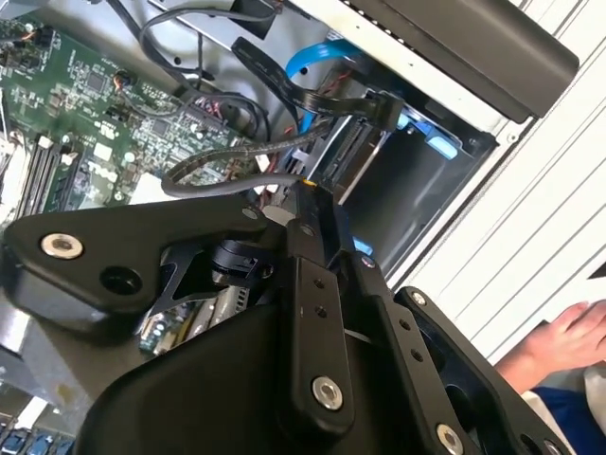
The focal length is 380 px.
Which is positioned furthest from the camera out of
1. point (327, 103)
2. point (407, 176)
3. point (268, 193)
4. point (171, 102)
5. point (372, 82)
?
point (171, 102)

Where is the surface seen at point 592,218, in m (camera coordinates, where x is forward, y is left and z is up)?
(0.370, -0.290, 0.007)

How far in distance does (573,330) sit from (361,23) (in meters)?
0.60

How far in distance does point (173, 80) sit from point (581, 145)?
1.211ft

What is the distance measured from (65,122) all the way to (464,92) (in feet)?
1.05

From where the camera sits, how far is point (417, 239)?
20.9 centimetres

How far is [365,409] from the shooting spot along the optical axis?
74 mm

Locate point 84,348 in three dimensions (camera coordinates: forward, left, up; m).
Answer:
(0.066, 0.038, -0.022)

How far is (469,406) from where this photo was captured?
91 mm

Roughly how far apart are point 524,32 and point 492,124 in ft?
0.13

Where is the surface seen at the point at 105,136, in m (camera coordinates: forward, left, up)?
(0.329, 0.173, 0.079)

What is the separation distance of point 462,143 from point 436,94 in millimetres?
38

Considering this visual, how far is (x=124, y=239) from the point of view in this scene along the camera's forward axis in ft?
0.26

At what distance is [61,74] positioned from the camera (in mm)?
308

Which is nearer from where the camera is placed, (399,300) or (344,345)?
(344,345)

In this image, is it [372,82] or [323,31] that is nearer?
[372,82]

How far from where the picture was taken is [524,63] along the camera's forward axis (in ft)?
0.54

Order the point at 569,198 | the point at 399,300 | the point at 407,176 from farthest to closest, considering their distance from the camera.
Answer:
the point at 569,198 → the point at 407,176 → the point at 399,300

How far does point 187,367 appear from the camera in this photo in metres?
0.07

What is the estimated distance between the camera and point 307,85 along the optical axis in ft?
0.77

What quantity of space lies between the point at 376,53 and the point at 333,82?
0.247ft

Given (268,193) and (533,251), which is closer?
(268,193)

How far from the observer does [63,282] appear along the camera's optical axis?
2.50 inches
